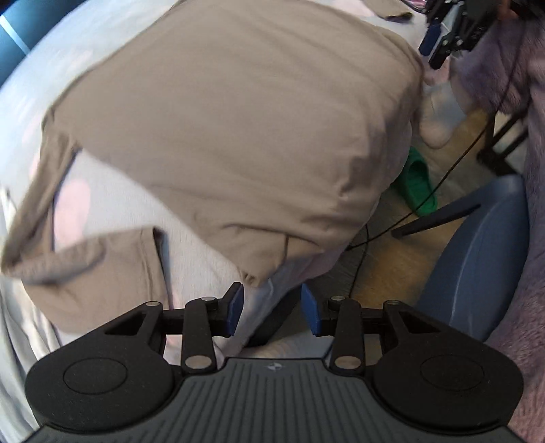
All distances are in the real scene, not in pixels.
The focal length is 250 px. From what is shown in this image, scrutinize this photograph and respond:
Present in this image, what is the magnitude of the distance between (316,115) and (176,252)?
6.23 inches

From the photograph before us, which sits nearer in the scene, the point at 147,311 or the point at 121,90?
the point at 147,311

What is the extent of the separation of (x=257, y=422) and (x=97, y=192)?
248 mm

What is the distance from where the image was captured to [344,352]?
63mm

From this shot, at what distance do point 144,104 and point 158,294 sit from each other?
0.661 feet

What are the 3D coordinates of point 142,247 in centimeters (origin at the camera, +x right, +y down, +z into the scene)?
(-10.3, 1.6, 18.1)

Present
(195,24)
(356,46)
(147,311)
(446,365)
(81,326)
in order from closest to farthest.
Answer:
(446,365), (147,311), (81,326), (356,46), (195,24)

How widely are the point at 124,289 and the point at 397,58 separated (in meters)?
0.360

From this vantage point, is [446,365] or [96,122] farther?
[96,122]

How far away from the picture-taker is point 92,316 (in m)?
0.168

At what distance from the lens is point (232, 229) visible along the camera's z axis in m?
0.179

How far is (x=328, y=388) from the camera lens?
5.0cm

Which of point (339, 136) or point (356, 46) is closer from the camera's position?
point (339, 136)

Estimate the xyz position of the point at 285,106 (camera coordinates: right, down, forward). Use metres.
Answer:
(0.010, -0.106, 0.205)

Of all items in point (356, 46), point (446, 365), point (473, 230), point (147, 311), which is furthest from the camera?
point (356, 46)

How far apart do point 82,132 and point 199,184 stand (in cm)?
20.9

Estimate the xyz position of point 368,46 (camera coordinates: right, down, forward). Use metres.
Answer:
(0.108, -0.207, 0.224)

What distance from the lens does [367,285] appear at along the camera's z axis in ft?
2.056

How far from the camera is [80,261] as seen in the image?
185mm

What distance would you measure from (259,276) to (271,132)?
0.115 metres

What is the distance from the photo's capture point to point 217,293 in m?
0.169

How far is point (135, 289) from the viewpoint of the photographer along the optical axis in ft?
0.566

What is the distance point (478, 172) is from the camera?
0.646 meters
